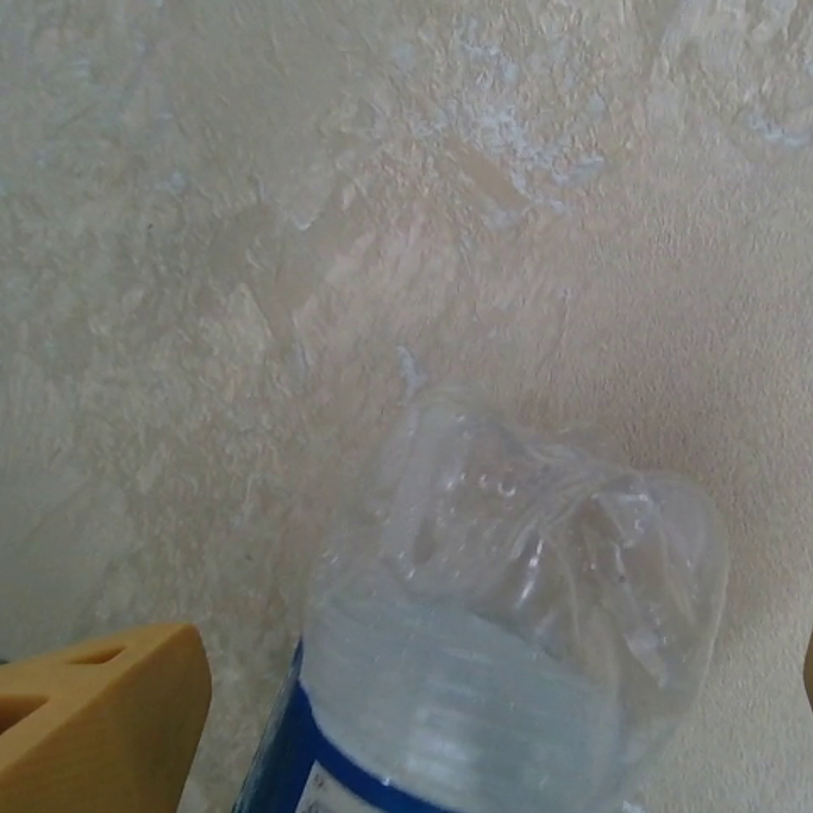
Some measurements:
To line the gripper up with the blue label near (x=336, y=778), it should move 0.8 in left and 0.3 in down.
